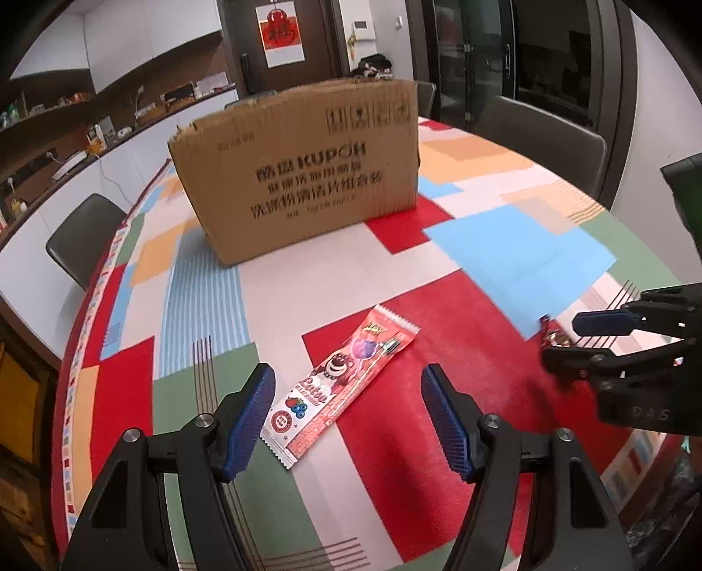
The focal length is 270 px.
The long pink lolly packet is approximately 3.3 centimetres in width.
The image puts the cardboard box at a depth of 22.4 centimetres.
